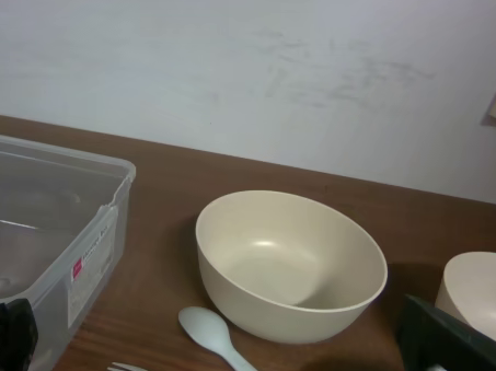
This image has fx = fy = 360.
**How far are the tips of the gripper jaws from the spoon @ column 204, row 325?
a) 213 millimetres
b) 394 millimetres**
a

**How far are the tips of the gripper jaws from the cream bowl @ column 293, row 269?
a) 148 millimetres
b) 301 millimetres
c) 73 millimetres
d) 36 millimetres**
b

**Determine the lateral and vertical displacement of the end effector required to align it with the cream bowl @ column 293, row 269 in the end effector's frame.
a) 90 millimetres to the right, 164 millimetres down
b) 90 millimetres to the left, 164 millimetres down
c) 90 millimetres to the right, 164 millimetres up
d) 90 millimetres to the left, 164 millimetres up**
a

